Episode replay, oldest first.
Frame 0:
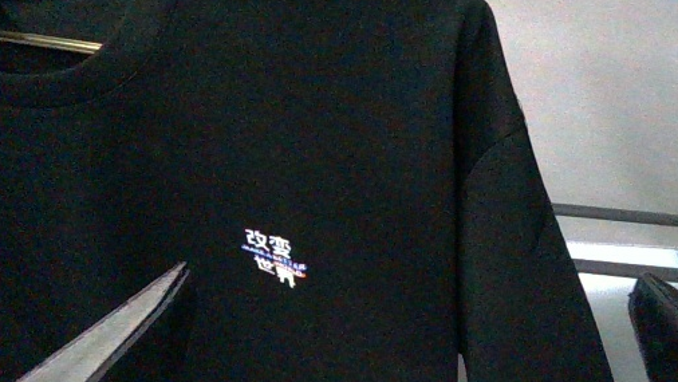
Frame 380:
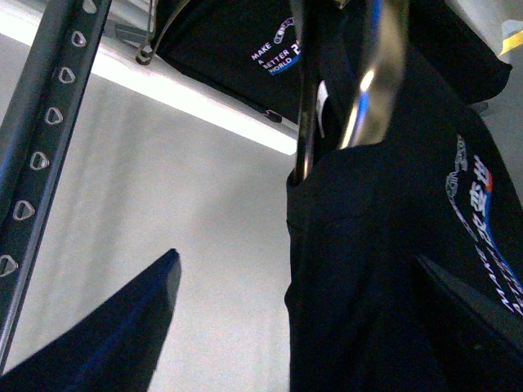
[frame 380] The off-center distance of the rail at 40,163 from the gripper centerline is 0.233 m to the left.
